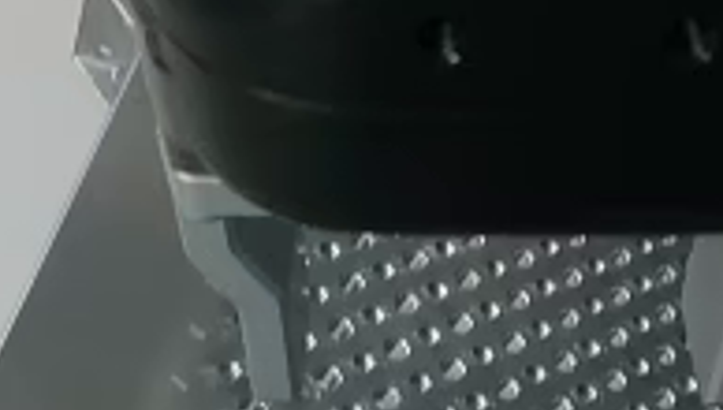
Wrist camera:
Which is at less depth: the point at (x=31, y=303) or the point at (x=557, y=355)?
point at (x=31, y=303)
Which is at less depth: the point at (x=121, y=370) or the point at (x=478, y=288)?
point at (x=121, y=370)
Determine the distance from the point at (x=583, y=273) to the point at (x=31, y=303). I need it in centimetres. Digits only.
19.8
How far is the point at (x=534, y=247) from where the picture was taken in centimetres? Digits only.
41.9
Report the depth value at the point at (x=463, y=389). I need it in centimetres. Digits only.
36.7
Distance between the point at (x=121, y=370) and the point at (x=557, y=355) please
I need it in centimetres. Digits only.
15.2
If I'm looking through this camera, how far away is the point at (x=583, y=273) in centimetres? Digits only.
42.0
